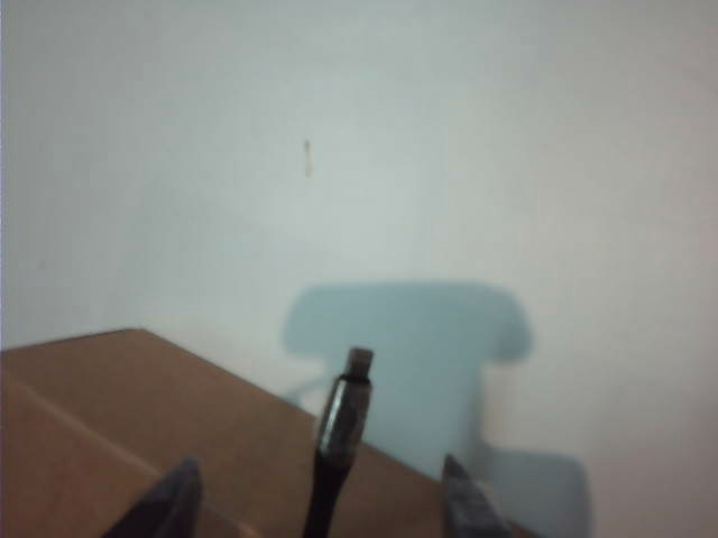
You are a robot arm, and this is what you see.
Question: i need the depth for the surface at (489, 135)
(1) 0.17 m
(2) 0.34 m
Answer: 1

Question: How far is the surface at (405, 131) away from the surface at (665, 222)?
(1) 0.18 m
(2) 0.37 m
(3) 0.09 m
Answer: 3

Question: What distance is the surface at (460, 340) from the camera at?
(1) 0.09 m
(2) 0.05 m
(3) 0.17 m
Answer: 3

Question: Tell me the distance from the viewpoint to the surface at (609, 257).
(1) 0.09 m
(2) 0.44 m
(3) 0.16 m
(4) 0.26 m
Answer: 3

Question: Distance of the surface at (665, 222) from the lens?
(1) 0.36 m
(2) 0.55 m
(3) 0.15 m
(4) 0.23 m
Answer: 3

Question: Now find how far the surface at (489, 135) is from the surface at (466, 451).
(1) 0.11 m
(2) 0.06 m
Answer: 1

